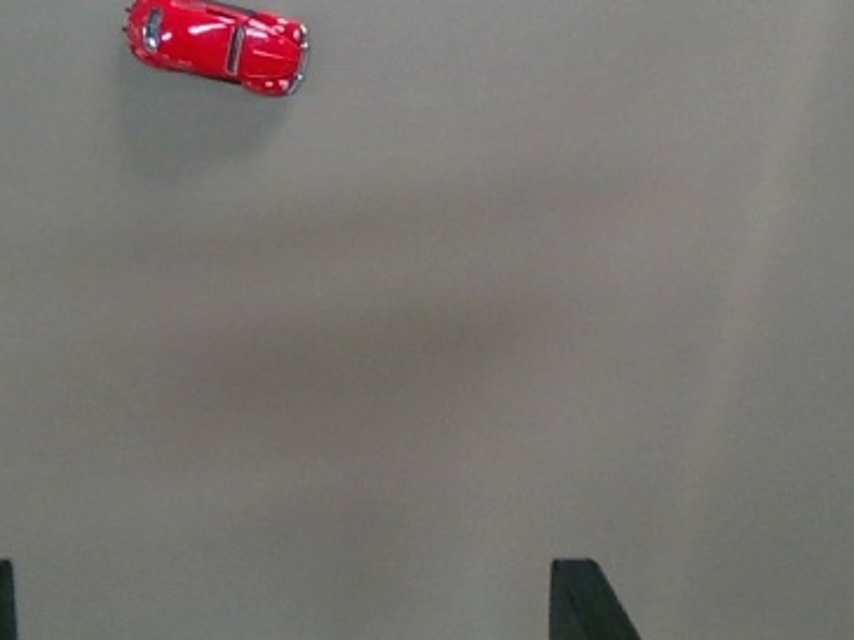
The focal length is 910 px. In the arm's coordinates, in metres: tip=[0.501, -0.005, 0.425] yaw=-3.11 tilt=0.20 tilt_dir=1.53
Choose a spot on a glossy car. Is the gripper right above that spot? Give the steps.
Glossy car: pixel (177, 31)
Where the gripper would land: (336, 136)
Gap right in the image ≈ -0.092 m
Gap up in the image ≈ 0.070 m
Image right, in the arm's axes = (cos(yaw), sin(yaw)) = (cos(-3.11), sin(-3.11)) = (-1.000, -0.032)
Image up, in the arm's axes = (-sin(yaw), cos(yaw)) = (0.032, -1.000)
Move = gap right · image right + gap up · image up = -0.092 · (-1.000, -0.032) + 0.070 · (0.032, -1.000) = (0.094, -0.067) m
Goal = tip + move = (0.501, -0.005) + (0.094, -0.067) = (0.595, -0.072) m
Distance to move = √(0.094² + (-0.067)²) = 0.115 m
Lined up (within 0.02 m)? 0.115 ≥ 0.02, so no
